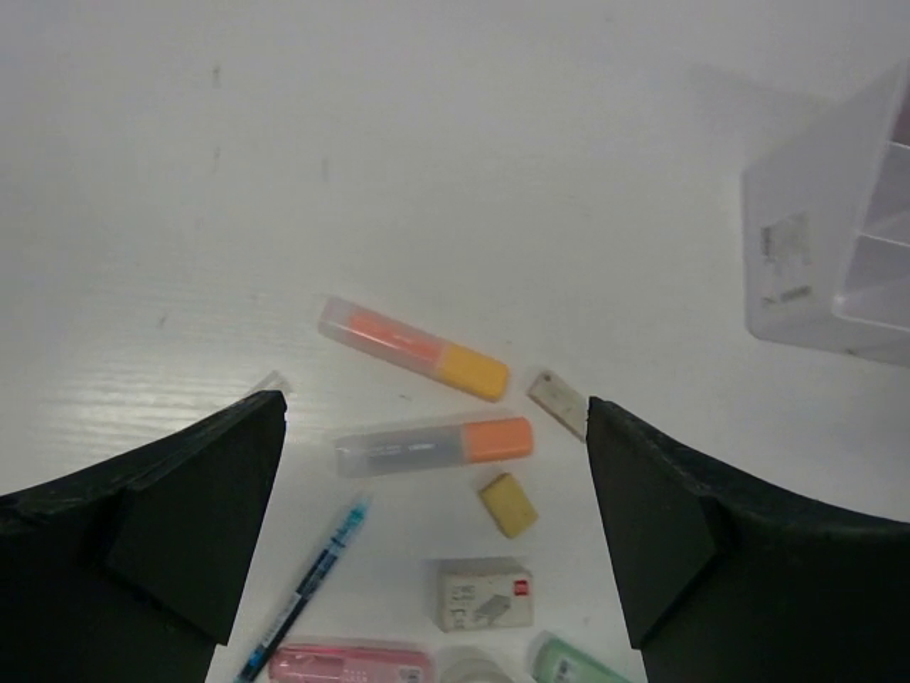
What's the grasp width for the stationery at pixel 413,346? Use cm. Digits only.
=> 2.5
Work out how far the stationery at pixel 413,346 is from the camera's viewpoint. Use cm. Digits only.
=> 33.1
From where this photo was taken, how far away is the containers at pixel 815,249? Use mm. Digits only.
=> 366
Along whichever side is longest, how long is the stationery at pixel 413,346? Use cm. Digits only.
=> 11.8
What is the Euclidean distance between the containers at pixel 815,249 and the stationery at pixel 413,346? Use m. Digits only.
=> 0.273
